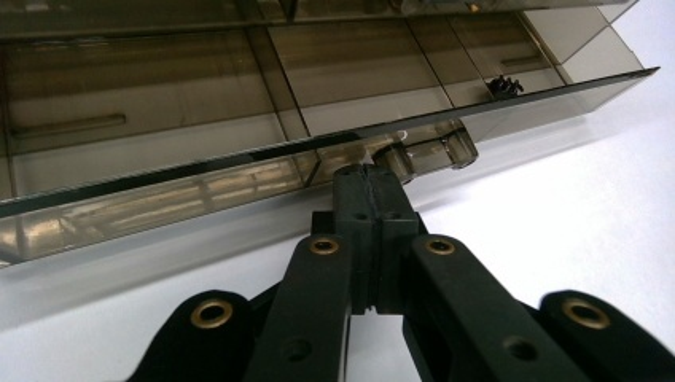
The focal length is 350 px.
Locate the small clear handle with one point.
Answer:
(433, 152)

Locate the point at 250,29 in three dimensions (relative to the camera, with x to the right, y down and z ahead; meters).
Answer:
(-0.030, -0.055, 0.117)

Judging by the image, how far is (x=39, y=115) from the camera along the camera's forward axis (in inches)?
3.72

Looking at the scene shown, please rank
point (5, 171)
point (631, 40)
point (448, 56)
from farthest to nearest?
point (631, 40) → point (448, 56) → point (5, 171)

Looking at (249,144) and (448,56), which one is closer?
(249,144)

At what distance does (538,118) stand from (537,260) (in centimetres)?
5.4

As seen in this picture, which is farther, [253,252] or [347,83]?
[347,83]

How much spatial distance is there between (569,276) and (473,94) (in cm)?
8.0

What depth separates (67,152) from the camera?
3.68 inches

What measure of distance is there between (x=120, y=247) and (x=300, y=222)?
1.87 inches

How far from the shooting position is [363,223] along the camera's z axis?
64mm

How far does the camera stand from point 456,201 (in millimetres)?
127

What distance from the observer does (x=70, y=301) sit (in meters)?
0.082

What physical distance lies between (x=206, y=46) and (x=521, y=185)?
0.127 meters

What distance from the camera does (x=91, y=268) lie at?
8.6cm

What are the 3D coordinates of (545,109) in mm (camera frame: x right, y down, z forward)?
(75, -30, 125)

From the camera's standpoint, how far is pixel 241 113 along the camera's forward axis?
0.359ft

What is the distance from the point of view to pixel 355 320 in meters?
0.100
